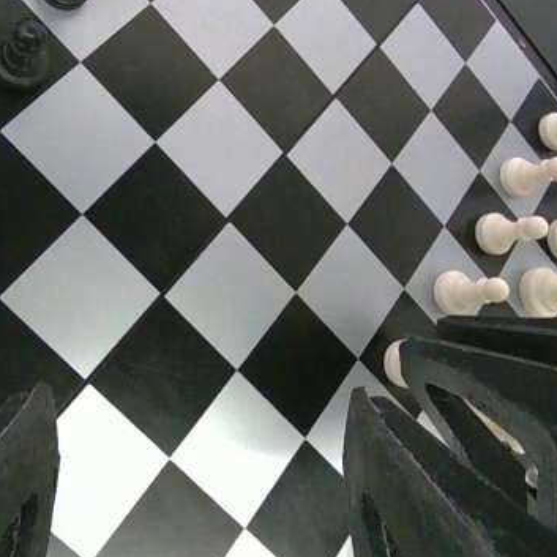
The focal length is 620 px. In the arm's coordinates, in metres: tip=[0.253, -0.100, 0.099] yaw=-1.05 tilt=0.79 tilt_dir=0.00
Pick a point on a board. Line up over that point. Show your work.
Board: pixel (191, 234)
Going straight down, the gripper lands at: (75, 393)
Offset right in the picture ≈ 0.033 m
Offset up in the picture ≈ 0.045 m
Picture right, in the arm's axes = (cos(yaw), sin(yaw)) = (cos(-1.05), sin(-1.05)) = (0.498, -0.867)
Picture up, in the arm's axes = (-sin(yaw), cos(yaw)) = (0.867, 0.498)
Move = offset right * picture right + offset up * picture up = 0.033 * (0.498, -0.867) + 0.045 * (0.867, 0.498) = (0.055, -0.006) m
New position = tip + move = (0.253, -0.100) + (0.055, -0.006) = (0.308, -0.106) m
Distance to move = sqrt(0.055^2 + (-0.006)^2) = 0.055 m
Lined up to begin with (within 0.02 m)? 0.055 >= 0.02, so no
